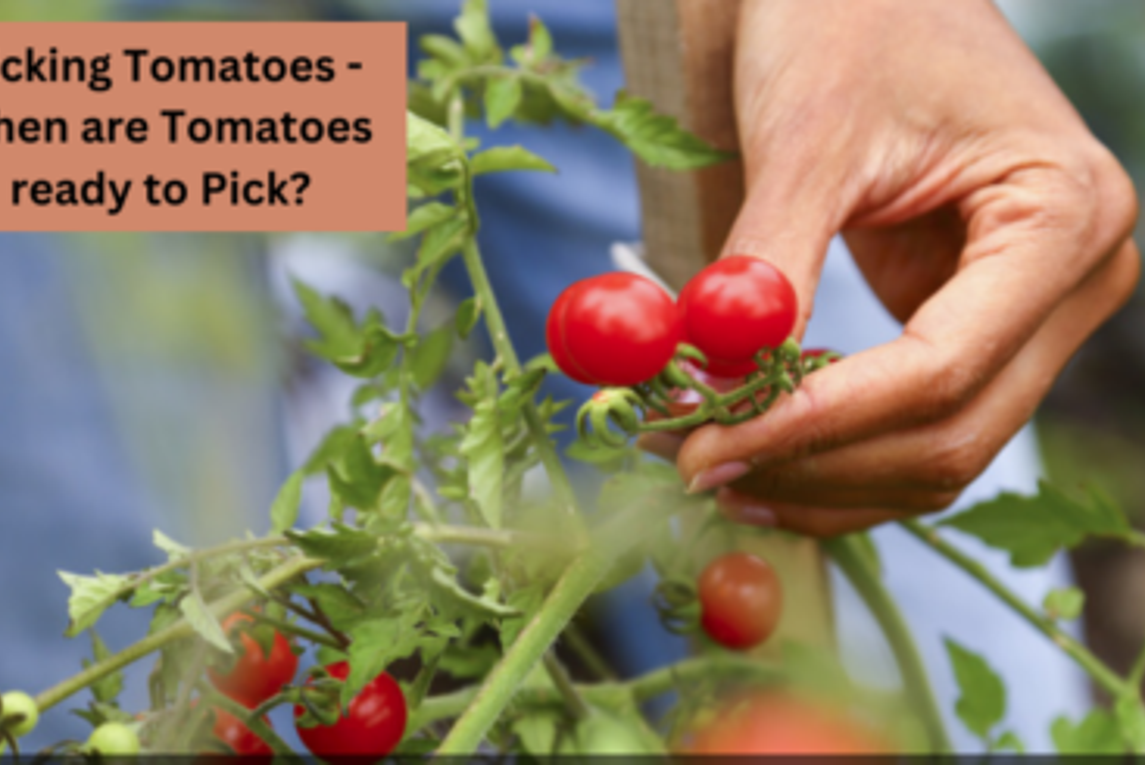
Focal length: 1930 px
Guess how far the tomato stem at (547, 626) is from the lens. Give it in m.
0.322
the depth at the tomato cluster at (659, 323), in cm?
31.9
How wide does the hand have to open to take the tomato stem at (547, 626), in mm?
5
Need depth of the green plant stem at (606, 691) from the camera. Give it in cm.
38.6
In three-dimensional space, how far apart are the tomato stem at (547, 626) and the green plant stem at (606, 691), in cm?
6.8
